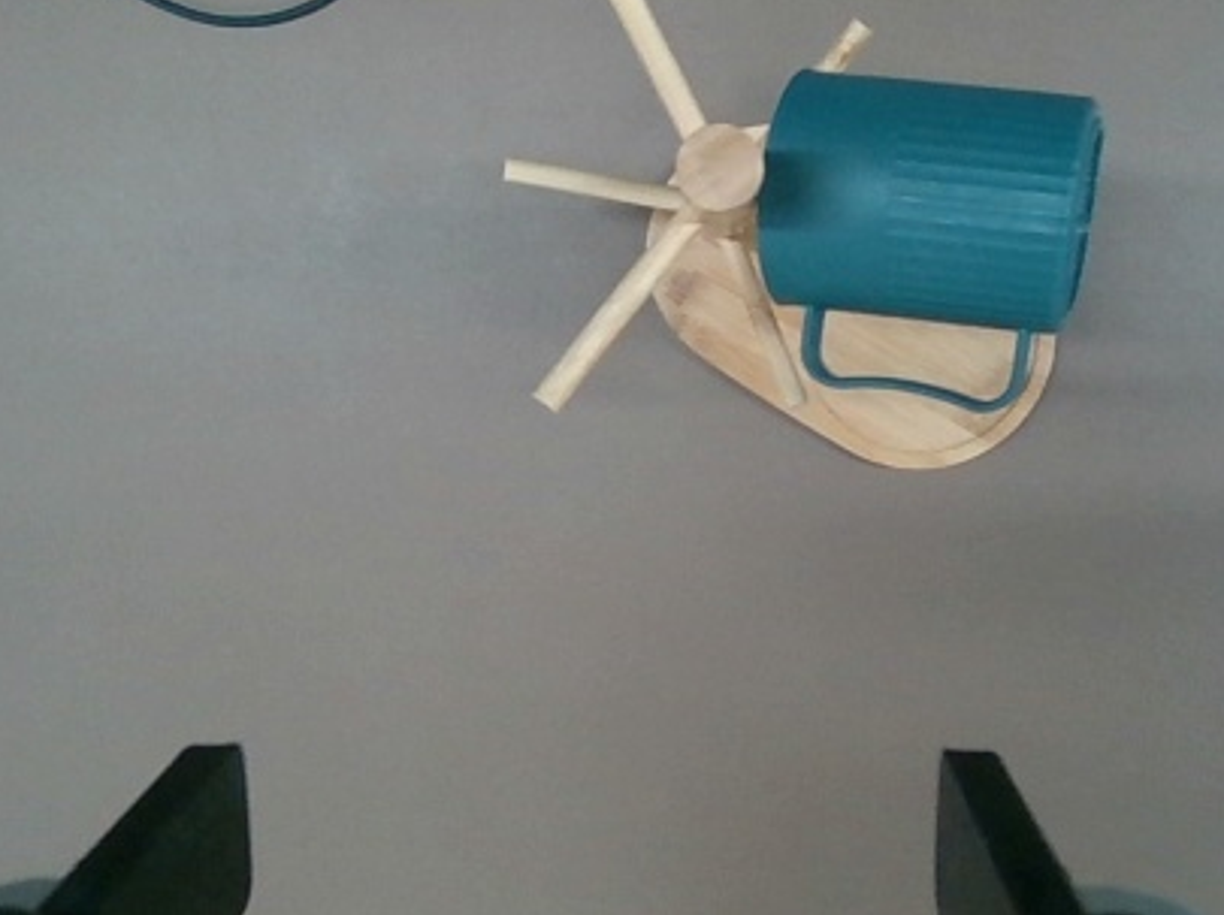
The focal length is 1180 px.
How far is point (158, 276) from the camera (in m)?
0.625
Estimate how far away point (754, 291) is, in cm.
48.8
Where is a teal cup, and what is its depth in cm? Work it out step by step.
Location: (920, 200)
Edge pixels: (759, 220), (1083, 260)
Size in pixels = sqrt((1083 - 759)^2 + (260 - 220)^2) = 326 px
Real size: about 10.0 cm
Depth = focal length * real size / size in pixels = 1180 * 10.0 / 326 = 36.2 cm
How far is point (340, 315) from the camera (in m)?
0.623
